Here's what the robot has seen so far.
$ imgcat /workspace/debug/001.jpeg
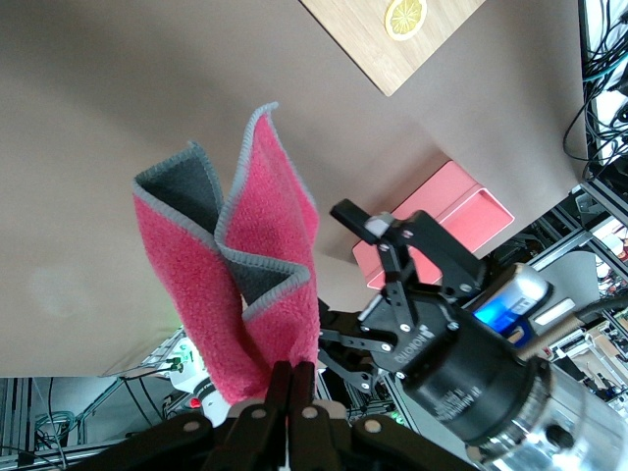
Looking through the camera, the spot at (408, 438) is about 0.104 metres away.
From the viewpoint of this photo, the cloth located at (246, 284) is 0.164 metres away.
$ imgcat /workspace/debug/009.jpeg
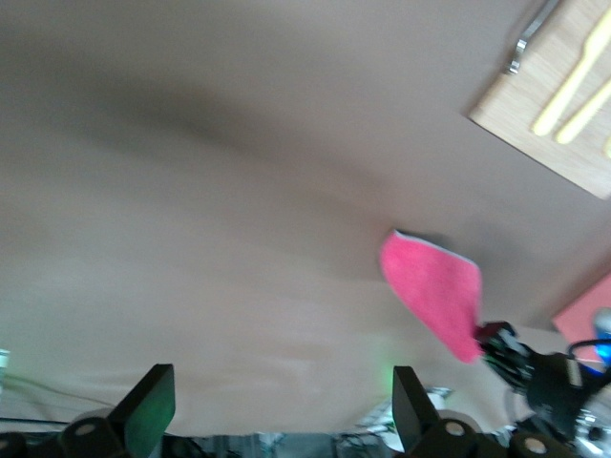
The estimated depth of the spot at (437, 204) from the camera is 0.543 metres.
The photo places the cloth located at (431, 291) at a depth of 0.602 metres.
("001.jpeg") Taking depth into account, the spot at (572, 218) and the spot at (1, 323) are 1.976 metres apart.
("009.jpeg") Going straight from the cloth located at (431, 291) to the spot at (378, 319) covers 0.145 metres.
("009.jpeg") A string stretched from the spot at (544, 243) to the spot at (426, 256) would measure 0.263 metres.
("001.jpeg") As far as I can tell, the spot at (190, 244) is 0.156 metres from the camera.
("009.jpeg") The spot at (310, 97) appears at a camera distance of 0.393 metres.
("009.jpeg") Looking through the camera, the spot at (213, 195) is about 0.444 metres away.
